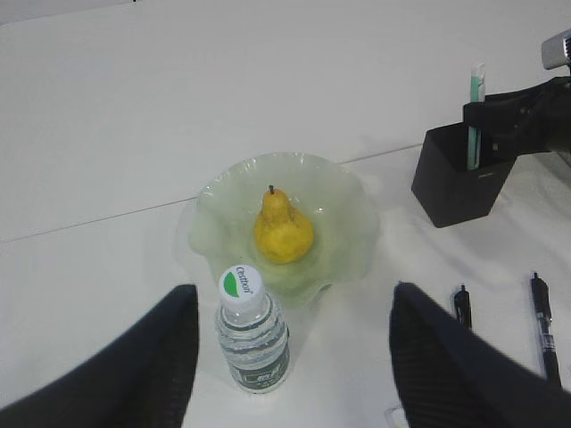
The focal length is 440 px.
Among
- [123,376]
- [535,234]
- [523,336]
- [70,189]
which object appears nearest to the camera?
[123,376]

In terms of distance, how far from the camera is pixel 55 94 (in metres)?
0.77

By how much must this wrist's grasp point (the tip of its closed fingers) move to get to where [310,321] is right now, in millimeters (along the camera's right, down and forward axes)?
(24, 102, 360)

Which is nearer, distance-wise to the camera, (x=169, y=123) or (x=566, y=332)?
(x=566, y=332)

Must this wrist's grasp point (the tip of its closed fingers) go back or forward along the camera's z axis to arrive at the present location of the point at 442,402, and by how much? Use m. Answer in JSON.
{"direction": "back", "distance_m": 0.035}

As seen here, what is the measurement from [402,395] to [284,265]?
411 millimetres

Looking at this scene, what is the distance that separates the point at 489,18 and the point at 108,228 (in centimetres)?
79.6

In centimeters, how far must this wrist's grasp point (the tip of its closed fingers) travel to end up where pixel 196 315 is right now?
2.6

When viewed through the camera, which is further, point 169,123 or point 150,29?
point 150,29

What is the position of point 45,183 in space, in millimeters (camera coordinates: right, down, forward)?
(-345, -23, 634)

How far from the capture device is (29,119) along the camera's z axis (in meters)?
0.73

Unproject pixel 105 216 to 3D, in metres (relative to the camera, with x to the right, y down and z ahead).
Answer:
(-0.242, 0.023, 0.591)

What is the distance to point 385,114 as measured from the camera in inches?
27.47

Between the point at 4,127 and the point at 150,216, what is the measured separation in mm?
338

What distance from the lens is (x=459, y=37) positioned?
2.705ft

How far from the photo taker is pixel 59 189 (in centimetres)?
62.5

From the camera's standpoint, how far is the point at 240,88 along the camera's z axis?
758 millimetres

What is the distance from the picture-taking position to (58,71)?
813mm

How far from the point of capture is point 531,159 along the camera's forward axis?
2.043 feet

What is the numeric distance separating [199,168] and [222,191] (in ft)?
0.35

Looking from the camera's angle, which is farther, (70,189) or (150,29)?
(150,29)

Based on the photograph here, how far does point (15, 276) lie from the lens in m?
0.54

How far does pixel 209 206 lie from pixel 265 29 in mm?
490

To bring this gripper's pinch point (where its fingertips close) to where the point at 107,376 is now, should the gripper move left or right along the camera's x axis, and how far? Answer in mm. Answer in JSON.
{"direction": "left", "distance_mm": 33}

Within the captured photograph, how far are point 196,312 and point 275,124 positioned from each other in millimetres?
597

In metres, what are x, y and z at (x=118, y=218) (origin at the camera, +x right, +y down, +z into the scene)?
(-0.224, 0.025, 0.587)

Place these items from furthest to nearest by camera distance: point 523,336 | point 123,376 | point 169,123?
point 169,123 → point 523,336 → point 123,376
